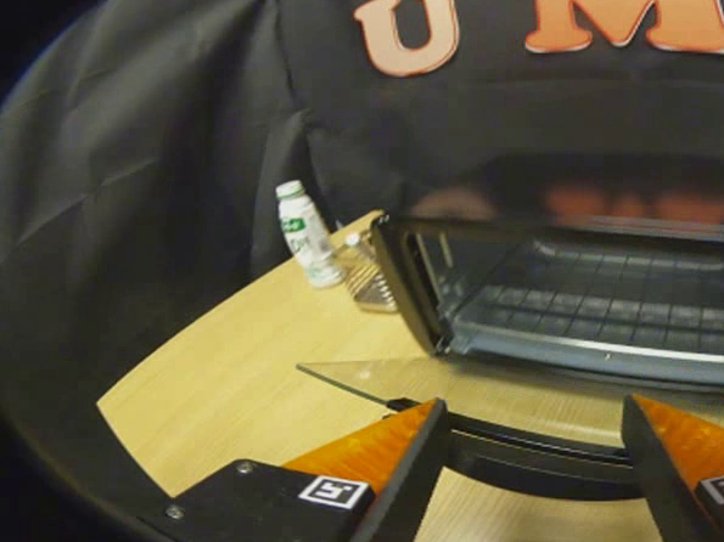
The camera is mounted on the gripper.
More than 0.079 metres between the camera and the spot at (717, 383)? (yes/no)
yes
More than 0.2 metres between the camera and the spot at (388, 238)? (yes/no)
yes
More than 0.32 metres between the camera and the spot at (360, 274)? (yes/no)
yes
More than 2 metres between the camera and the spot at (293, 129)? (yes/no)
no
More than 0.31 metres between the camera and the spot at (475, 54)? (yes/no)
yes
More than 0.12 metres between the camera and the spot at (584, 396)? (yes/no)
yes
